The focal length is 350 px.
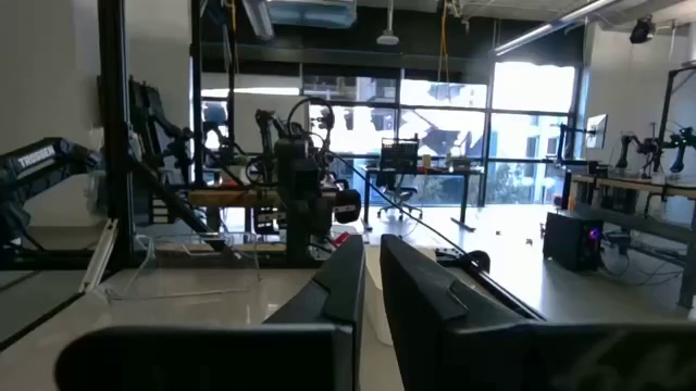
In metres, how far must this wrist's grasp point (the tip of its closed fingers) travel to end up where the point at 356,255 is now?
0.023

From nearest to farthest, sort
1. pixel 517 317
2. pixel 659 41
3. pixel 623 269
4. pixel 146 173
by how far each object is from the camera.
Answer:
pixel 517 317 → pixel 146 173 → pixel 623 269 → pixel 659 41

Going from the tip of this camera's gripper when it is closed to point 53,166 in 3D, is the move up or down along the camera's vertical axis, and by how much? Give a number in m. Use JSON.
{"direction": "up", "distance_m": 0.076}

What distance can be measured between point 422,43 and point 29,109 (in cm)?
431.6

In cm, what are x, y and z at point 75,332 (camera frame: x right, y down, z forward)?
(-37.2, 19.3, 48.0)

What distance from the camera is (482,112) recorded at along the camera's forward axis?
4820mm

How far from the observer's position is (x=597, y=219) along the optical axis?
3147mm

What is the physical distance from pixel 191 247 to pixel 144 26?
379.2 centimetres

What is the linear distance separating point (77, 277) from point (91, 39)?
12.455 feet

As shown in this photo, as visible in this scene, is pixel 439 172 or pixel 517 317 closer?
pixel 517 317

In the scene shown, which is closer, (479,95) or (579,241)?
(579,241)

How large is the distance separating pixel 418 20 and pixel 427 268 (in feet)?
16.886

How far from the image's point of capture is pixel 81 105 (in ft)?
10.541

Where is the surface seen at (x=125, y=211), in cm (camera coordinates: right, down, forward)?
(-44.3, 3.8, 70.4)

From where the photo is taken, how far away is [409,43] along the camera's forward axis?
4.632 meters

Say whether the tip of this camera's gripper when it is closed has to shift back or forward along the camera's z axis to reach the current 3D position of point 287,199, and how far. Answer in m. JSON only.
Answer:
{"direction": "forward", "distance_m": 0.520}

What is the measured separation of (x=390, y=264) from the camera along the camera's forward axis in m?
0.089

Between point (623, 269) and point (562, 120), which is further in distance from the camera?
point (562, 120)

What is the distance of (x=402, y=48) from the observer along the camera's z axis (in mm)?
4633

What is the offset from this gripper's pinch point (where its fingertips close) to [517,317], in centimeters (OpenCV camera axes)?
(1.9, 0.3, -4.9)

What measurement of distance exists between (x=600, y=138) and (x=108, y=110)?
427.8 cm

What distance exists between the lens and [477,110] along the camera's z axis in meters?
4.819

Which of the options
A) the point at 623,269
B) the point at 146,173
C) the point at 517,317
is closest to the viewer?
the point at 517,317

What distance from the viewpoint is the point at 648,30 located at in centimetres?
439.2

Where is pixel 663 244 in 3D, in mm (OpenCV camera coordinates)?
(2744, 453, 3018)

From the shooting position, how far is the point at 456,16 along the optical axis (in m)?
4.579

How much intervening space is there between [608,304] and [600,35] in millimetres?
3859
